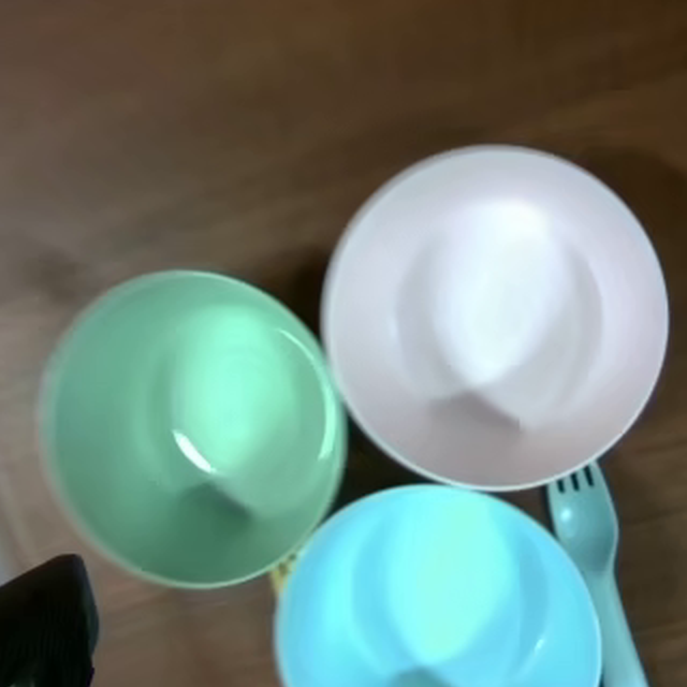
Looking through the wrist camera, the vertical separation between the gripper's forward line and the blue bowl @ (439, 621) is 16.4 cm down.
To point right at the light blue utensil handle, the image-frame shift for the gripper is down.
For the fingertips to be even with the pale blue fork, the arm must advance 15.6 cm.
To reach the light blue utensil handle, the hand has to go right.
